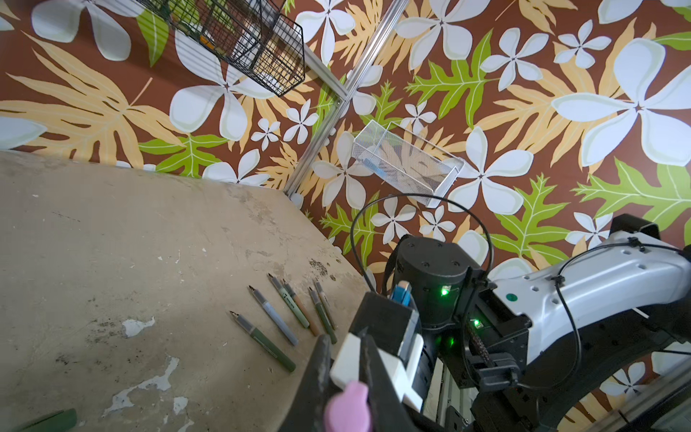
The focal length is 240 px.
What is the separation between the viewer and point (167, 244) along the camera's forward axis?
0.390m

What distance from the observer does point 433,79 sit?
0.716m

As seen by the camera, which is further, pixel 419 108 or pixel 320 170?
pixel 320 170

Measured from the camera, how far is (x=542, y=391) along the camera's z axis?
0.321 m

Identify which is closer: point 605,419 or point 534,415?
point 534,415

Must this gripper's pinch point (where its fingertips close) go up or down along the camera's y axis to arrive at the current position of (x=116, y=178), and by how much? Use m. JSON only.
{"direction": "up", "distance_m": 0.111}

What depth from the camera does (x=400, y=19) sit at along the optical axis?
77.2 centimetres

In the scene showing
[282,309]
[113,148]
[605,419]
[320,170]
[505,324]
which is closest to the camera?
[505,324]

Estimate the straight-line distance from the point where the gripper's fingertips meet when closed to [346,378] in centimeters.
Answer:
2.7

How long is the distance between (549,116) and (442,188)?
292 mm

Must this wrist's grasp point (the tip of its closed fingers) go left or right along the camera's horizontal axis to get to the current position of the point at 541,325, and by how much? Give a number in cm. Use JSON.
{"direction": "right", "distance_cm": 19.6}

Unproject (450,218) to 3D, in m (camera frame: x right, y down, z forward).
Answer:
(0.301, 0.013, 0.687)

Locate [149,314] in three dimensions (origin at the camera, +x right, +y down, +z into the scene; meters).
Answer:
(-0.237, 0.115, 0.295)

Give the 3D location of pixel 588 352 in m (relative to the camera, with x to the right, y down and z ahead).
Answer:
(0.311, 0.166, 0.307)

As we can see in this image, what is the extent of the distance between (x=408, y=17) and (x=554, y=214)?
0.678 meters

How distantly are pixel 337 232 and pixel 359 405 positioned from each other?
0.800 m

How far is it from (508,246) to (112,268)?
2.572ft

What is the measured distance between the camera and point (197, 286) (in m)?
0.364

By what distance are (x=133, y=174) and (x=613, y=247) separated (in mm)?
751

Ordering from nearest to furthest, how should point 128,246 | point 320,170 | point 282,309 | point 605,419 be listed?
point 128,246, point 282,309, point 605,419, point 320,170

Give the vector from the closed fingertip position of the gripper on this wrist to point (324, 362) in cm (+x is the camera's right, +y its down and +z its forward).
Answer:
(-0.5, -0.6, -1.7)

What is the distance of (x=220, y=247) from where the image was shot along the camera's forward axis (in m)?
0.460

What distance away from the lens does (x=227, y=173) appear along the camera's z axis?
0.701 meters

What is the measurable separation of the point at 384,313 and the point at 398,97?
763 mm

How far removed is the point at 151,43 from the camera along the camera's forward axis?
0.417 m

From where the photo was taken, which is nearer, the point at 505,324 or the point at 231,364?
the point at 505,324

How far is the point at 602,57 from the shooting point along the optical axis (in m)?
0.544
